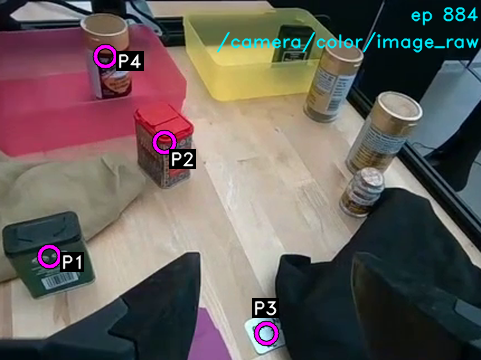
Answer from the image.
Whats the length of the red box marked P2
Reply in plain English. The longest side of the red box marked P2 is approximately 10.1 centimeters.
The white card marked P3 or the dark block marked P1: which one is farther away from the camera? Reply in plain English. Comparing how far the white card marked P3 and the dark block marked P1 are from the camera, the farther is the white card.
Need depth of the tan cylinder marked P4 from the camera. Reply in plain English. The distance from the camera to the tan cylinder marked P4 is 47.4 centimeters.
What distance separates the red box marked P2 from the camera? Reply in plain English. From the viewpoint of this photo, the red box marked P2 is 39.4 centimeters away.
